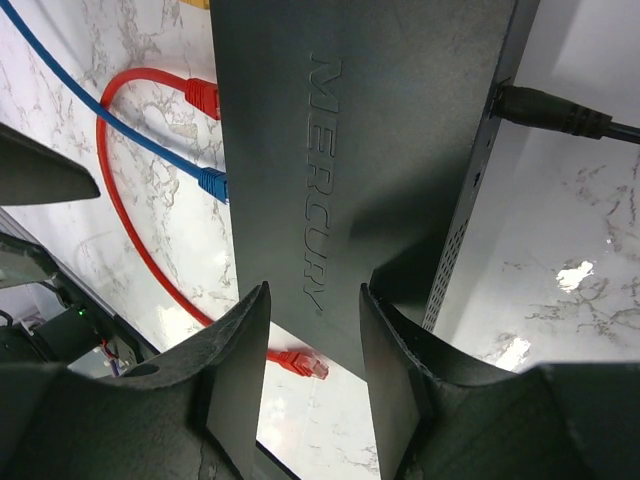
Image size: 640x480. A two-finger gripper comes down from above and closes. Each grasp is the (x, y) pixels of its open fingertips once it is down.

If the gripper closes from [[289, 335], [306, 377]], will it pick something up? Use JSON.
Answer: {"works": true}

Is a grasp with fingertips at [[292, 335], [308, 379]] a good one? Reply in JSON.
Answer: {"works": true}

